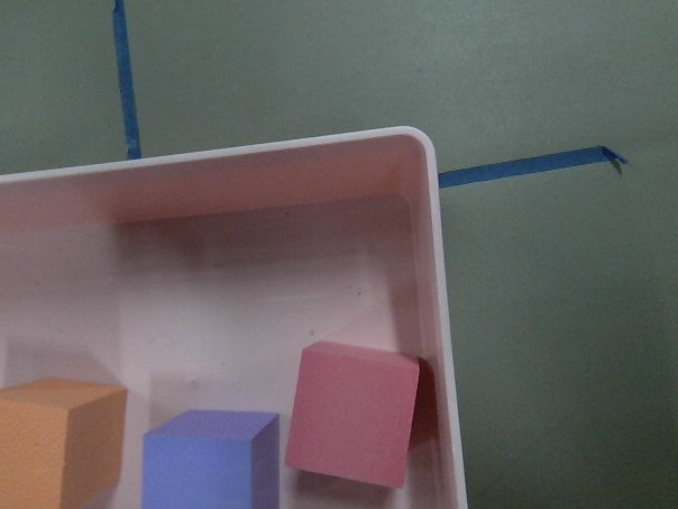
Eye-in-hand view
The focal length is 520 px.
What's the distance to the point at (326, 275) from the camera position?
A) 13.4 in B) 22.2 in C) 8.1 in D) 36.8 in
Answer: A) 13.4 in
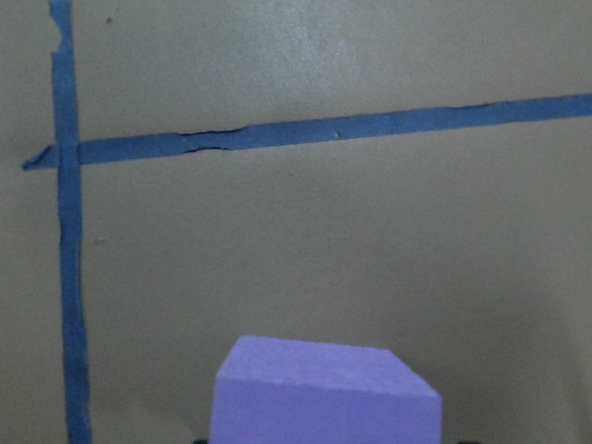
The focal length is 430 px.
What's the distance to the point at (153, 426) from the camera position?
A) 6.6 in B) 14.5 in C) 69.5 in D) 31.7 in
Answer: A) 6.6 in
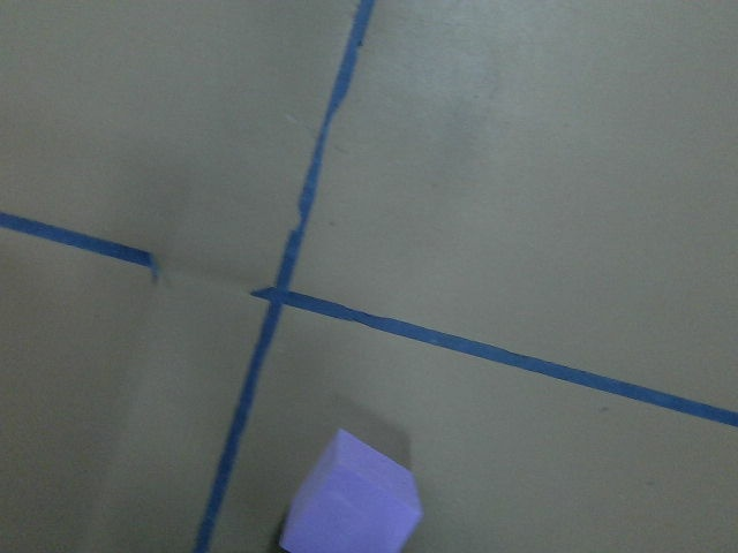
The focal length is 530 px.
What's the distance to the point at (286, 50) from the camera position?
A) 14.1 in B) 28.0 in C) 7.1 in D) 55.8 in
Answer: A) 14.1 in
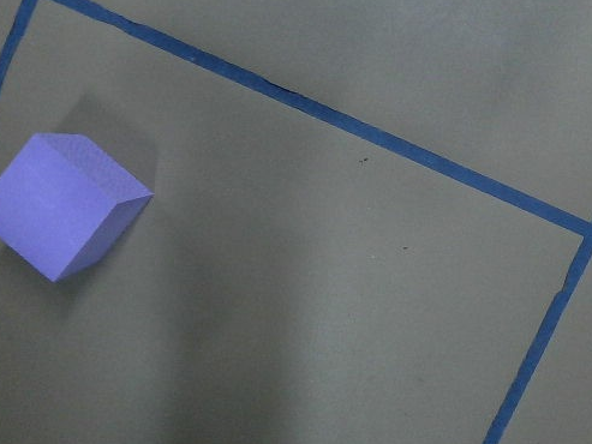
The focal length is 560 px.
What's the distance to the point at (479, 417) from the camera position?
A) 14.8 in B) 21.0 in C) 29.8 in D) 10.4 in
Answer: A) 14.8 in
